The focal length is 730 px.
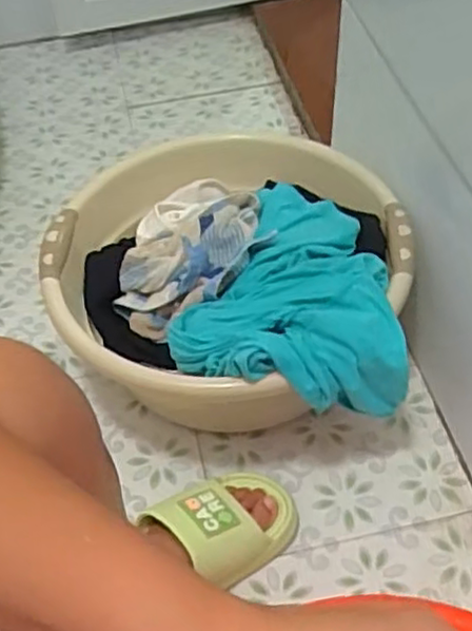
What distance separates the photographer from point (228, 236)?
0.880 metres

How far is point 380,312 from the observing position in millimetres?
737

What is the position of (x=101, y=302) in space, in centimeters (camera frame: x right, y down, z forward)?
(-17.2, -1.5, 93.8)

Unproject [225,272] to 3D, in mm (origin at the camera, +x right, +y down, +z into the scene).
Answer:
(-11, -46, 809)

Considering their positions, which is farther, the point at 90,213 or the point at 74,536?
the point at 90,213

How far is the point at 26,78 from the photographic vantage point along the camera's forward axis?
1.555m

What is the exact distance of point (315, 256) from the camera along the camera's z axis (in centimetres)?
80.6

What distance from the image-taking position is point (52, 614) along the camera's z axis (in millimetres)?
244

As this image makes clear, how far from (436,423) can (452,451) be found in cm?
4.3

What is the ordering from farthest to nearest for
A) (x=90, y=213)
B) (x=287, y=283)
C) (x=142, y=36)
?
(x=142, y=36), (x=90, y=213), (x=287, y=283)

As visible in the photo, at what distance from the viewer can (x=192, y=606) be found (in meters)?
0.239

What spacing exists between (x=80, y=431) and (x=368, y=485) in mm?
501

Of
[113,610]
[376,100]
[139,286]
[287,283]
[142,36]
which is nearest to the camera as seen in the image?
[113,610]

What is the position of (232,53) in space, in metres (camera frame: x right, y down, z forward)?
(-0.007, -0.523, 1.497)

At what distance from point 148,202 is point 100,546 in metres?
0.793

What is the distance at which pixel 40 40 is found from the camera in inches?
63.13

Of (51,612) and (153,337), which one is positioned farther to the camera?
(153,337)

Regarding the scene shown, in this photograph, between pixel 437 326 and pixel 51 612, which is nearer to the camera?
pixel 51 612

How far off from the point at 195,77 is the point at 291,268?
0.748m

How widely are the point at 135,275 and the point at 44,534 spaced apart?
0.663 m

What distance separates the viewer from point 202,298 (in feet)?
2.703

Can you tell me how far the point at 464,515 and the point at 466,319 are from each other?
0.267 meters

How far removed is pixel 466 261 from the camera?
90.7 centimetres
